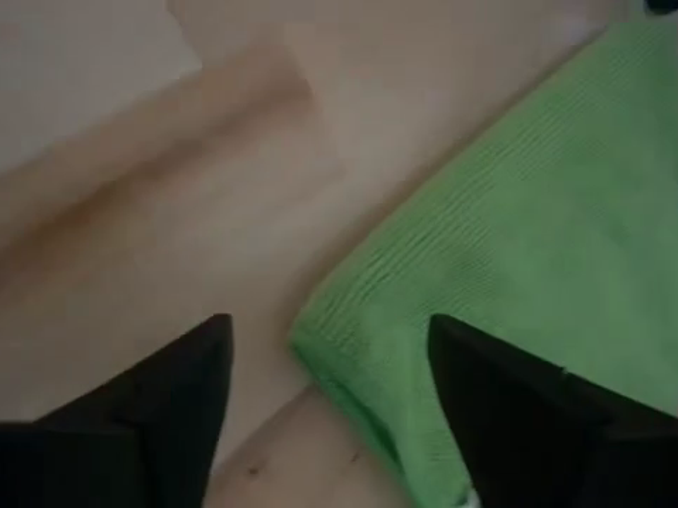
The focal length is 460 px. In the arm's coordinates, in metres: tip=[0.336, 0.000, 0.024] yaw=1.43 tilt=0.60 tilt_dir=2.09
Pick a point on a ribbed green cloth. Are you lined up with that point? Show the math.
Ribbed green cloth: pixel (561, 268)
Spot straight below the gripper: (290, 325)
Offset right in the picture ≈ 0.121 m
Offset up in the picture ≈ 0.015 m
Picture right, in the arm's axes = (cos(yaw), sin(yaw)) = (cos(1.43), sin(1.43)) = (0.140, 0.990)
Picture up, in the arm's axes = (-sin(yaw), cos(yaw)) = (-0.990, 0.140)
Move = offset right · picture right + offset up · picture up = 0.121 · (0.140, 0.990) + 0.015 · (-0.990, 0.140) = (0.002, 0.122) m
Goal = tip + move = (0.336, 0.000) + (0.002, 0.122) = (0.338, 0.122) m
Distance to move = √(0.002² + 0.122²) = 0.122 m
Lined up (within 0.02 m)? 0.122 ≥ 0.02, so no
